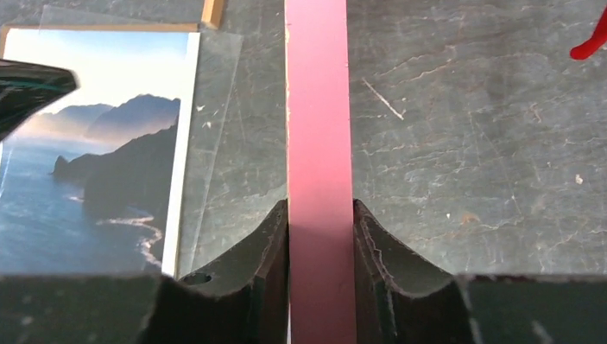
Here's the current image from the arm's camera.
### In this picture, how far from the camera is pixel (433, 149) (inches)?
16.5 in or so.

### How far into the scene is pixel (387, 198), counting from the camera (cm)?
Roughly 42.9 cm.

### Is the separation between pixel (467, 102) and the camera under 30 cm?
no

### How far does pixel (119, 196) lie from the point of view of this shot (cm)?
50.1 cm, roughly.

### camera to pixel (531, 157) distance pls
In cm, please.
Roughly 39.7 cm from the viewpoint.

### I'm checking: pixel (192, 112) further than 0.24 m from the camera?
yes

